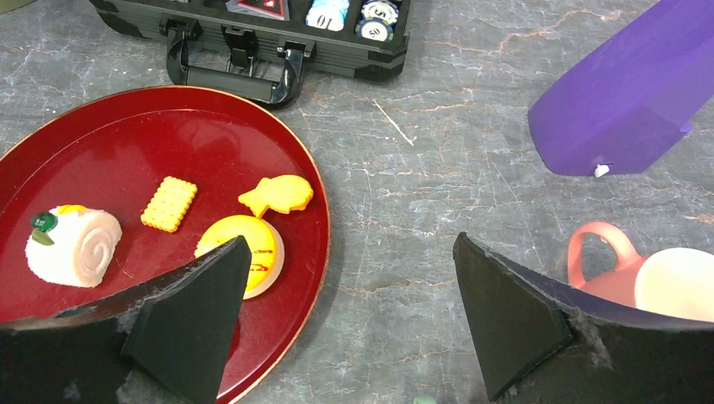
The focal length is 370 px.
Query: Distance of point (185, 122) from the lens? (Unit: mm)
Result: Roughly 362mm
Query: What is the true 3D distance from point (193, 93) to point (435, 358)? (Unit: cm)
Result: Roughly 32.7cm
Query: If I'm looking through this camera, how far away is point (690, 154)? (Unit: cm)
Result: Roughly 38.6cm
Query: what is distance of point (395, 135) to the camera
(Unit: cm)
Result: Roughly 37.4cm
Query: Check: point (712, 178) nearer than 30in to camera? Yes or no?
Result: Yes
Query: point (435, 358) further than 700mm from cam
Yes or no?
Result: No
